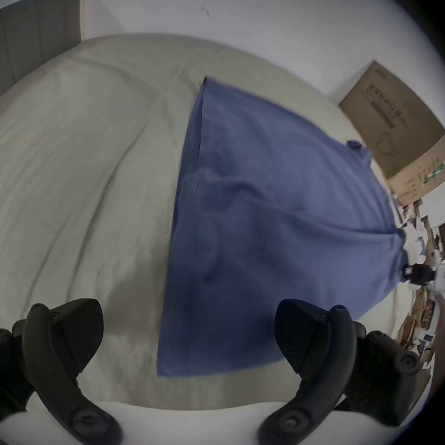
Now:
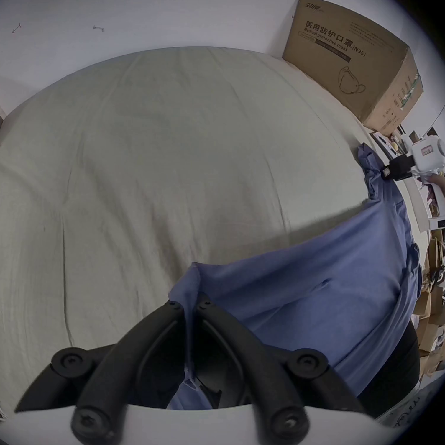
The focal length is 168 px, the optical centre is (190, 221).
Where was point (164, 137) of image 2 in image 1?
[256, 97]
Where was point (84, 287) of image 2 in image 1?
[165, 140]
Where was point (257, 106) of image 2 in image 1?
[317, 119]
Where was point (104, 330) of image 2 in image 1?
[171, 184]
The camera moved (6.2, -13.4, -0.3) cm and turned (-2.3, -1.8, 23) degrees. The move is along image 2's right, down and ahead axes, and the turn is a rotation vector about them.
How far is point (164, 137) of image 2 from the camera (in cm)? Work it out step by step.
In image 1: (256, 97)
Lens distortion: too large to triangulate
Depth by eye: about 21.1 cm
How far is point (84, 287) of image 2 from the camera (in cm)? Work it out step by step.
In image 1: (165, 140)
Lens distortion: too large to triangulate
Depth by eye: about 14.3 cm
